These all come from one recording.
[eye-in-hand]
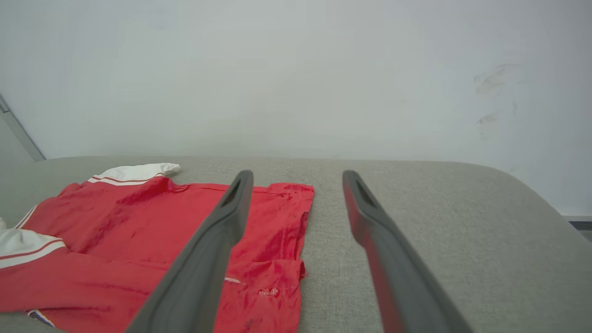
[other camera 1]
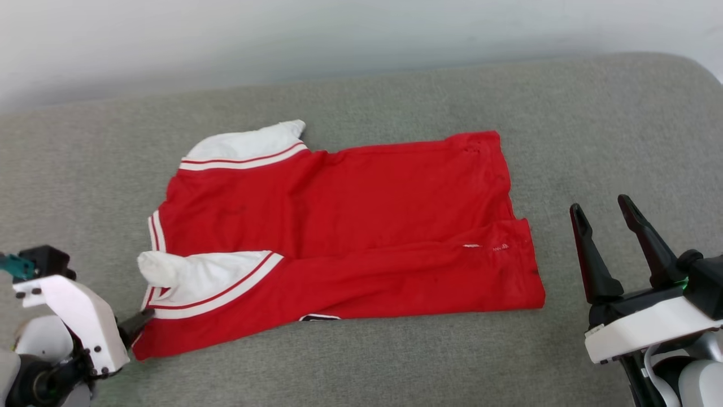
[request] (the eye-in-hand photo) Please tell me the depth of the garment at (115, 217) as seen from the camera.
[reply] 30.3 centimeters
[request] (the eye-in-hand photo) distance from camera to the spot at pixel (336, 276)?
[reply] 22.9 centimeters
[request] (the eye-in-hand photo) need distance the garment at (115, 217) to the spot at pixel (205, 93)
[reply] 37.8 centimeters
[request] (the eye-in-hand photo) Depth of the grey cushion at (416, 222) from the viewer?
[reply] 28.6 centimeters
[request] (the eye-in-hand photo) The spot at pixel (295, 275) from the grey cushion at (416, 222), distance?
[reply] 17.0 centimeters
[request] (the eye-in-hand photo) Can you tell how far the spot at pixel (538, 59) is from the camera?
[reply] 43.8 centimeters
